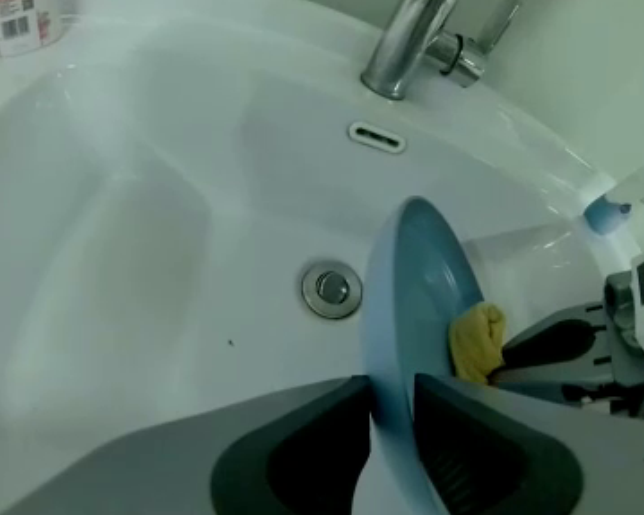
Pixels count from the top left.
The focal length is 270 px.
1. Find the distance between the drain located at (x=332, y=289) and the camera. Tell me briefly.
It's about 10.6 inches away.
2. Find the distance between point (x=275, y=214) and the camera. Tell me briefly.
It's about 11.2 inches away.
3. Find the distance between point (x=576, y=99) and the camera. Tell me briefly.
It's about 12.0 inches away.
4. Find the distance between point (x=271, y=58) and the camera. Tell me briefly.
It's about 8.1 inches away.
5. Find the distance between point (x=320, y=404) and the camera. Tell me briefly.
It's about 3.1 inches away.
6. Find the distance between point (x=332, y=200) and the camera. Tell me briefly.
It's about 10.8 inches away.
